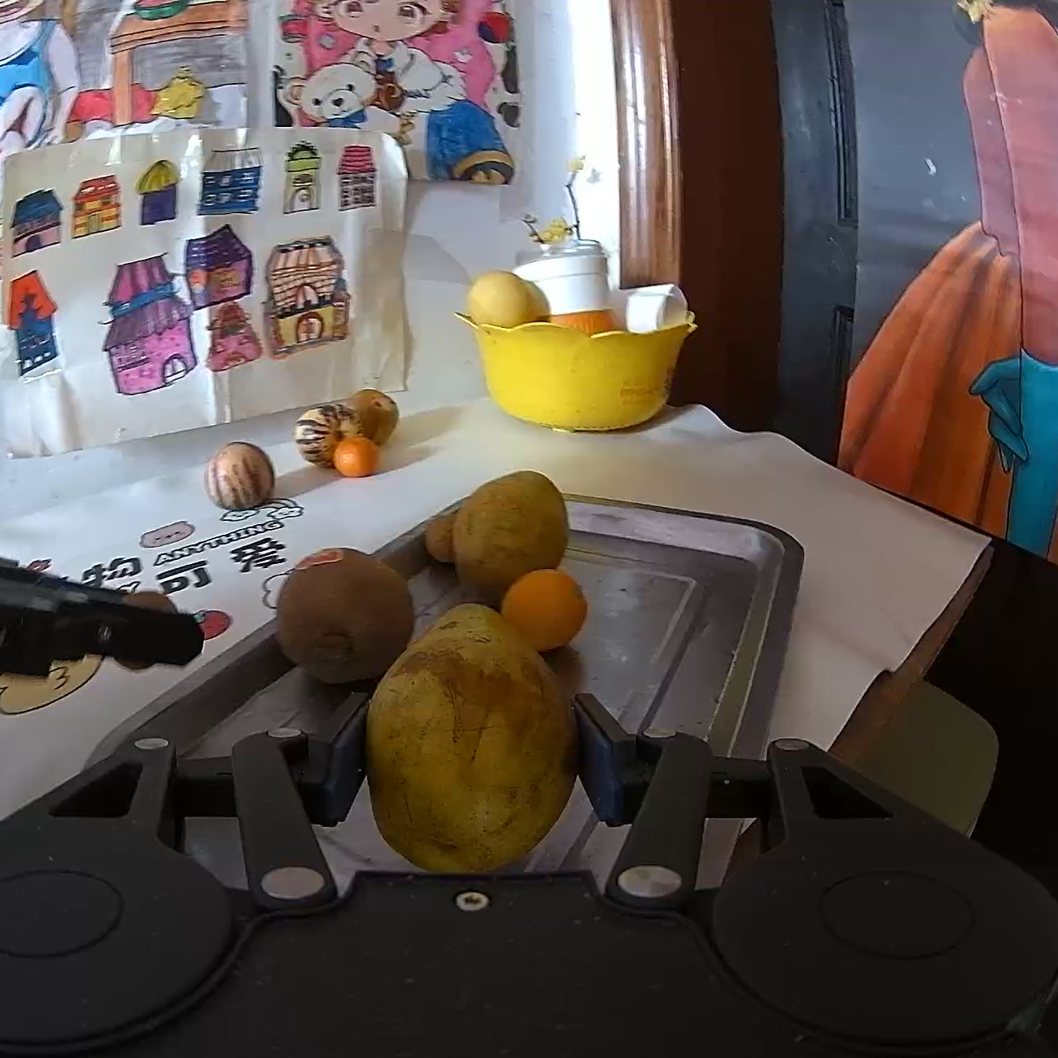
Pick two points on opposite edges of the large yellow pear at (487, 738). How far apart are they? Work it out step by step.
Real span ≈ 4.1 cm
Edges: (366, 738), (575, 738)
Span in pixels = 575 - 366 = 209 px
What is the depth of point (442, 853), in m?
0.107
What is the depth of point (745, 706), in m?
0.187
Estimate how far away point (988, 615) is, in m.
0.526
